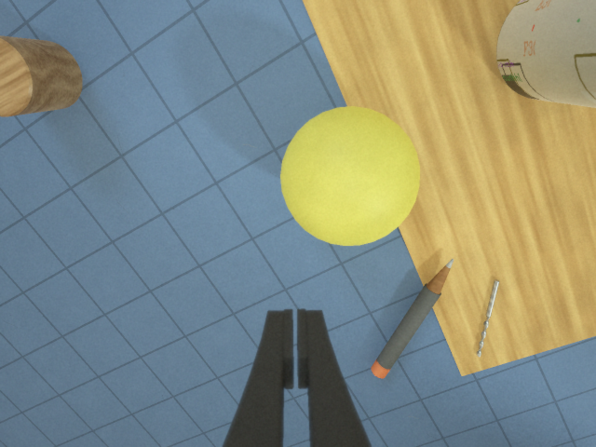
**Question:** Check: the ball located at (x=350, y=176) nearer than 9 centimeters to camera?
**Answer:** nope

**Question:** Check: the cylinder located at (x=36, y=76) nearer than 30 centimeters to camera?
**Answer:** yep

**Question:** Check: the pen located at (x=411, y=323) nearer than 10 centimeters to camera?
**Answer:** nope

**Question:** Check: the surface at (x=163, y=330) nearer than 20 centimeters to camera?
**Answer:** nope

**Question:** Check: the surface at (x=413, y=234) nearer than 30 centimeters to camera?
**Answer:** yep

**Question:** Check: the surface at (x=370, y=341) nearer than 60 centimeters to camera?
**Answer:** yep

